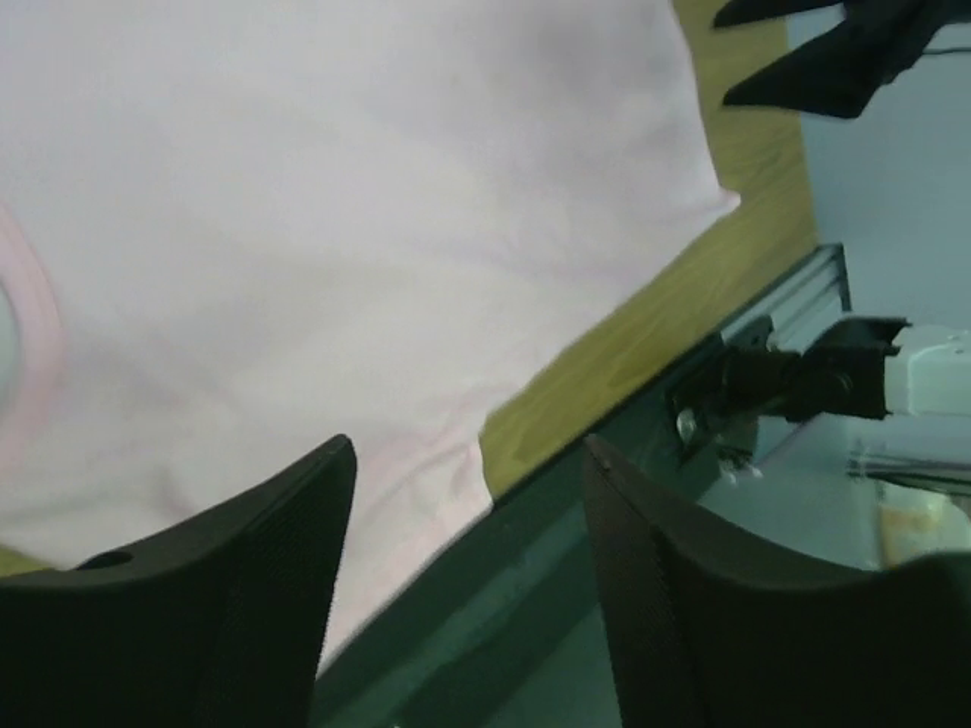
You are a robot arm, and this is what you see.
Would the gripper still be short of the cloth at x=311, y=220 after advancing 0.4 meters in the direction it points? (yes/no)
No
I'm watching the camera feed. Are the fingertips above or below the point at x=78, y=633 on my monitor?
The fingertips appear above the point at x=78, y=633 in the 2D image.
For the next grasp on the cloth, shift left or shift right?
I'm going with left.
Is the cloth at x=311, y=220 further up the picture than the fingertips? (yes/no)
Yes.
